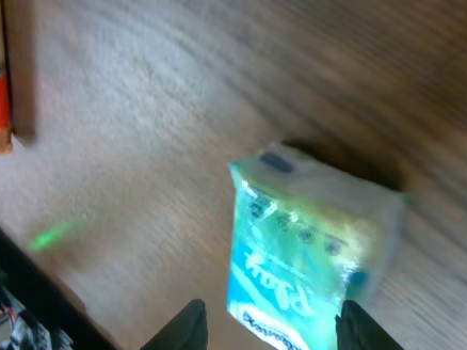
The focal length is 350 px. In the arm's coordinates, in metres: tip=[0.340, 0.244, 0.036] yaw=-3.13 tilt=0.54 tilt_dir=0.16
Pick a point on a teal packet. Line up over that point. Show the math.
Teal packet: at (318, 218)
Where the gripper would land: (286, 296)
Error right in the image ~ 0.006 m
Error up in the image ~ 0.027 m
Image right, in the arm's axes = (cos(yaw), sin(yaw)) = (cos(-3.13), sin(-3.13)) = (-1.000, -0.012)
Image up, in the arm's axes = (-sin(yaw), cos(yaw)) = (0.012, -1.000)
Move = error right * image right + error up * image up = 0.006 * (-1.000, -0.012) + 0.027 * (0.012, -1.000) = (-0.006, -0.027) m
Goal = tip + move = (0.340, 0.244) + (-0.006, -0.027) = (0.334, 0.217) m
Length of the move = sqrt((-0.006)**2 + (-0.027)**2) = 0.028 m
Lined up before the move (within 0.02 m)? 0.028 >= 0.02, so no
